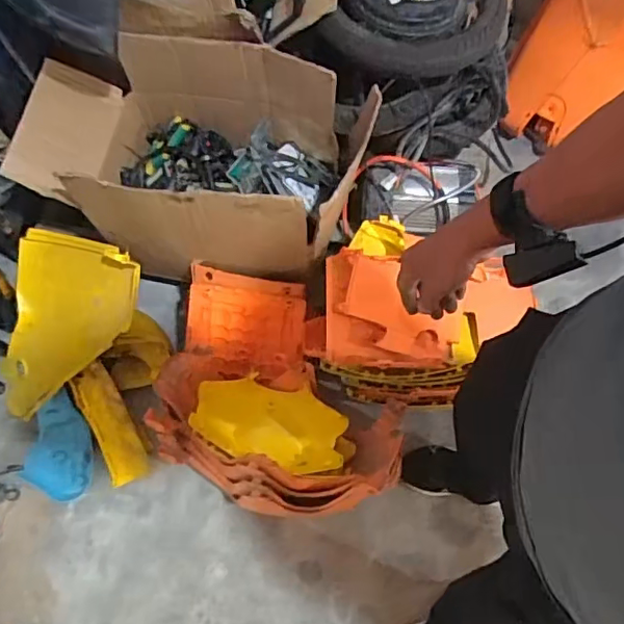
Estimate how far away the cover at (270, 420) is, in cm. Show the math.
Opposite edges: (197, 402), (351, 448)
True span ≈ 31.1 cm
Apparent span = √((351 - 197)² + (448 - 402)²) = 161 px
Focal length ≈ 580 px
Distance = focal length × true span / apparent span = 580 × 31.1 / 161 = 112.0 cm
